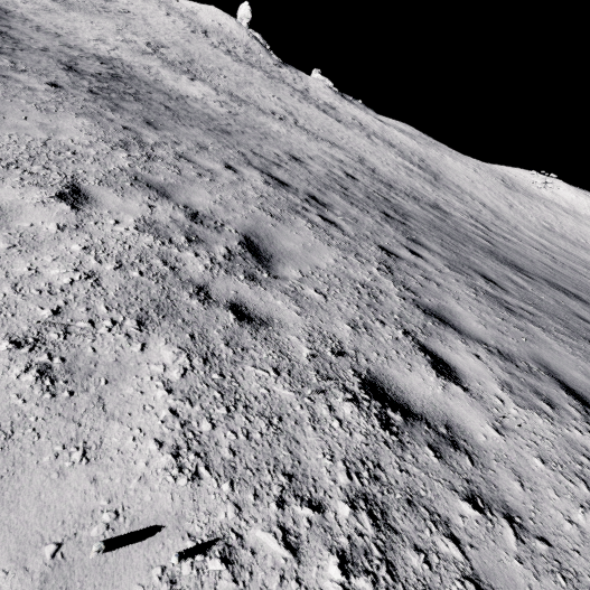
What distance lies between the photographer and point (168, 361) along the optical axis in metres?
2.31

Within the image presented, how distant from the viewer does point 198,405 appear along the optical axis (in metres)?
2.10

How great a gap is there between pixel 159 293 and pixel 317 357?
1.37m

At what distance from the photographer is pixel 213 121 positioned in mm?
12857

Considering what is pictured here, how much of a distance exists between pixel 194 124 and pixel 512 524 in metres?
11.3

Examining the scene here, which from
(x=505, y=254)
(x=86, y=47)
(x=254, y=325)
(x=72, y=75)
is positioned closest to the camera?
(x=254, y=325)

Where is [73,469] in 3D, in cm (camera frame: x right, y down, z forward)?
(-98, 77, 159)

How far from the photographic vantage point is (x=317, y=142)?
20.6 m

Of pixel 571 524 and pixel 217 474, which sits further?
pixel 571 524

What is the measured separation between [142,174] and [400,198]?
41.1ft

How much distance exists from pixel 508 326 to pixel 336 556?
15.6 feet

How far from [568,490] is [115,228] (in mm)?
4399

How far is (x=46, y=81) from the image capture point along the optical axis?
775 cm

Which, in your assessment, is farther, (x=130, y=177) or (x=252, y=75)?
(x=252, y=75)

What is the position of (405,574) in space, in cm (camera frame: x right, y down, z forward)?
(53, 135, 170)

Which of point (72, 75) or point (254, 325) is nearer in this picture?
point (254, 325)

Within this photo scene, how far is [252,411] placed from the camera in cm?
221

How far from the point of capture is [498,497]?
91.5 inches

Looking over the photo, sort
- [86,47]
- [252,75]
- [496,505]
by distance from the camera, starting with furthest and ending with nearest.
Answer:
1. [252,75]
2. [86,47]
3. [496,505]

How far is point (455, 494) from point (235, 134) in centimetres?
1235

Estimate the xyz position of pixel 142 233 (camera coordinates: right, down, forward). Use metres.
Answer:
(-1.52, -0.61, 3.61)

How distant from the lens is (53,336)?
7.11 ft

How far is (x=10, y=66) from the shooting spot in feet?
25.1
